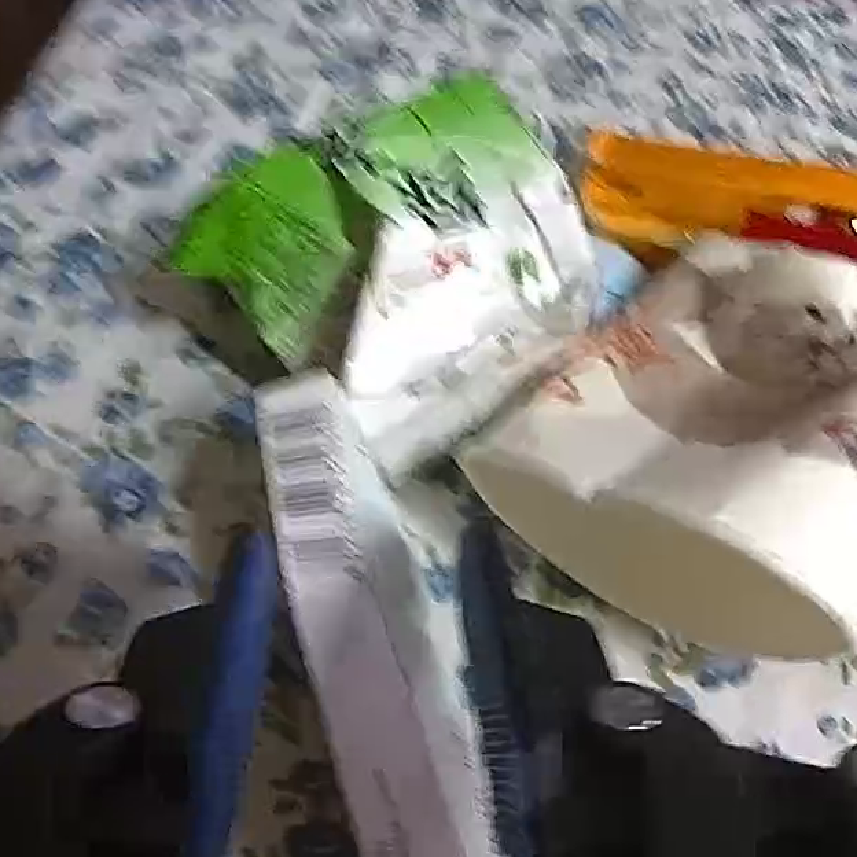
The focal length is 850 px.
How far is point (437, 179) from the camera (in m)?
0.180
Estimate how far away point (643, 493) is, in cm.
12.8
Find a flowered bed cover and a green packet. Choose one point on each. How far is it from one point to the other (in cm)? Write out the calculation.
Flowered bed cover: at (33, 470), depth: about 19.7 cm
Green packet: at (278, 234), depth: about 18.2 cm
Gap in the image plane: about 8.4 cm
Depth gap = 19.7 - 18.2 = 1.5 cm
Total distance = sqrt(gap in the image plane^2 + depth gap^2) = sqrt(8.4^2 + 1.5^2) = 8.5 cm
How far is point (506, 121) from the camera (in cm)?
18.9
